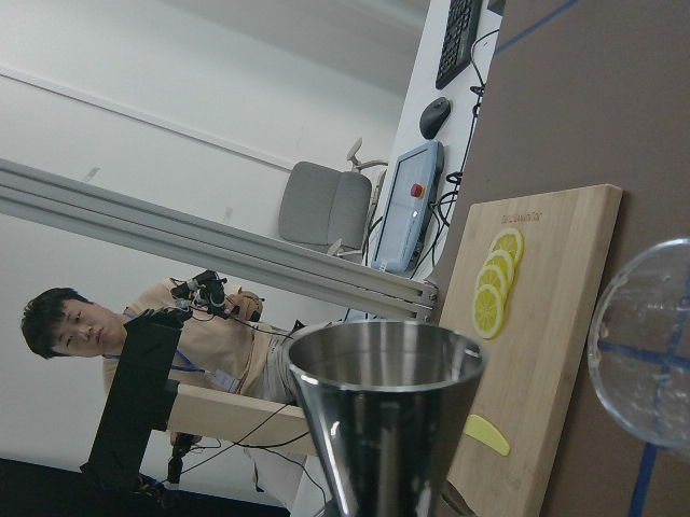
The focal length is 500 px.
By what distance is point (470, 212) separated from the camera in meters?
0.621

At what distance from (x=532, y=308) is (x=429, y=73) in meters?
1.095

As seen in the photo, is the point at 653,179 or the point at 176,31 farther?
the point at 176,31

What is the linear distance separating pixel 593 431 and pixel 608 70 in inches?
13.87

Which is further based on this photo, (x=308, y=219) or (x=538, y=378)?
(x=308, y=219)

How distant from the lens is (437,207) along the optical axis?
3.365 feet

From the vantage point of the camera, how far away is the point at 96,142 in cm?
233.3

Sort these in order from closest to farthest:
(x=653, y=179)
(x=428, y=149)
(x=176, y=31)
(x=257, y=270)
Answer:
(x=653, y=179) < (x=257, y=270) < (x=428, y=149) < (x=176, y=31)

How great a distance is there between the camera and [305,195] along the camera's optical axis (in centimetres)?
247.5

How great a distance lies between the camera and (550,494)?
1.245ft

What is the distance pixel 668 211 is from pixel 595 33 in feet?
0.897

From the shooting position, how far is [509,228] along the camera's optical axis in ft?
1.733

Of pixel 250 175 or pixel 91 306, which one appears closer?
pixel 91 306

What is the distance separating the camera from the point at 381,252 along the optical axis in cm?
116.3

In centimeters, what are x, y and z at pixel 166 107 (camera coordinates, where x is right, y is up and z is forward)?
(-86.7, 74.8, 242.9)

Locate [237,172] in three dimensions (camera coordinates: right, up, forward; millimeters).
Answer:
(-543, 446, 2525)

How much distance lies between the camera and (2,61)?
2.226 meters

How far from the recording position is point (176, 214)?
624mm

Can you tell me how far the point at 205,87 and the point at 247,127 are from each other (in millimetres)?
274

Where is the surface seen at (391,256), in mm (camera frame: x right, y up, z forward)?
(101, 10, 1091)

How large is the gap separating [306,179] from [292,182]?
73 millimetres

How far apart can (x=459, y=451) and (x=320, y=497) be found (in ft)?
2.135

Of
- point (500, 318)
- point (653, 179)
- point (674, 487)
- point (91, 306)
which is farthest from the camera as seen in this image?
point (91, 306)
